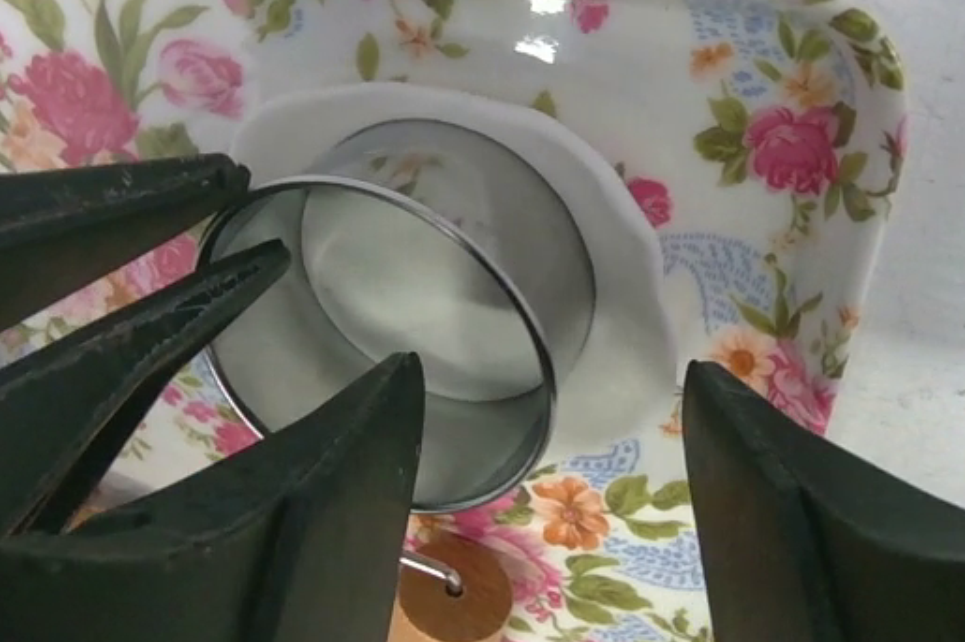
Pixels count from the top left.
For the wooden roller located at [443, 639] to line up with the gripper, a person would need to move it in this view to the right.
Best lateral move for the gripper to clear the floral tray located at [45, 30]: right.
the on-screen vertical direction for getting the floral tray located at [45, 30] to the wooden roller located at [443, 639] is down
